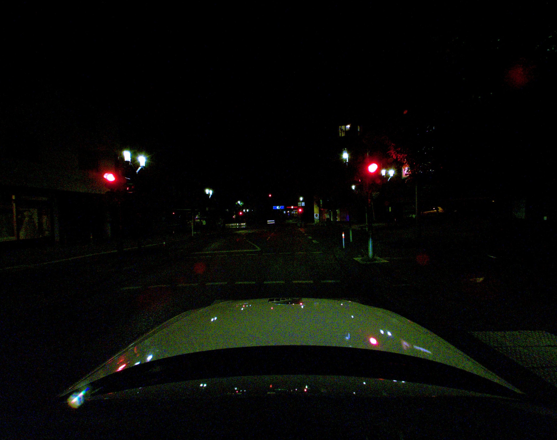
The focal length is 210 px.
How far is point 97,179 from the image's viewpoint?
15259 millimetres

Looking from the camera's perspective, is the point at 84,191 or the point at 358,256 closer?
the point at 358,256

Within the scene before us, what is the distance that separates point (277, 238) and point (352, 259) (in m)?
9.34

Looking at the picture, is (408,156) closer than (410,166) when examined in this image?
Yes

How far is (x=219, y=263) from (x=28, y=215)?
13769 mm

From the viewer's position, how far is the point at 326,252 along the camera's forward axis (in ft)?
30.0

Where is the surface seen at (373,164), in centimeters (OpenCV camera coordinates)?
(289, -171, 662)

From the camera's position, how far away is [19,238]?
41.1ft

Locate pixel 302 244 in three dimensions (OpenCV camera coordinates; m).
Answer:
(1.12, 1.46, 11.94)

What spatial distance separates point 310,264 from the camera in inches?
274

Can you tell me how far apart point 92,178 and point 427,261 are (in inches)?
802

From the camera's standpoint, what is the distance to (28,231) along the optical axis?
12429 mm

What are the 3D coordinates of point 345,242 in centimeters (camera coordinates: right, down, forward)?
(348, 130, 1150)

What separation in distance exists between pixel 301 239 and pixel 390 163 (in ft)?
30.9

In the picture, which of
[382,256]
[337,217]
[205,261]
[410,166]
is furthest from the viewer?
[337,217]

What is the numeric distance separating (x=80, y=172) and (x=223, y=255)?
1310 centimetres

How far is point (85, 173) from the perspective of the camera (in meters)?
14.5

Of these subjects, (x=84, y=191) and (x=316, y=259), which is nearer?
(x=316, y=259)

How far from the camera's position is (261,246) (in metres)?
11.9

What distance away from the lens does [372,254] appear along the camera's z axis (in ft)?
23.4

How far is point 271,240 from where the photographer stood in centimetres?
1487

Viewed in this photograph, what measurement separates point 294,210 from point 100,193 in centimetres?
5109

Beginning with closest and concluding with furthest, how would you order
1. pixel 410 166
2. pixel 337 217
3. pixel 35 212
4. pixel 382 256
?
pixel 410 166, pixel 382 256, pixel 35 212, pixel 337 217
